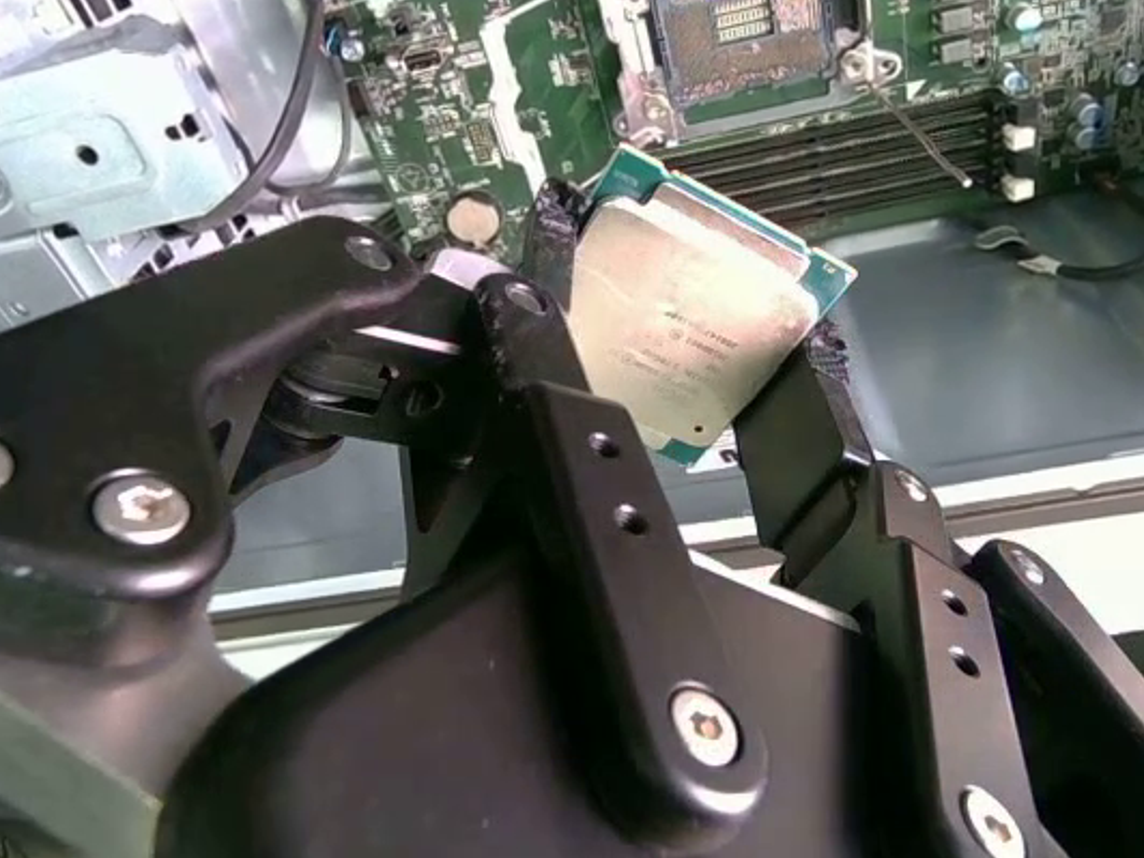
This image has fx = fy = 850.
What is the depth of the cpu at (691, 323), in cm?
14.7
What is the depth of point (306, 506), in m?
0.272
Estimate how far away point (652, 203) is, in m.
0.142
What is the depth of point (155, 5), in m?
0.300
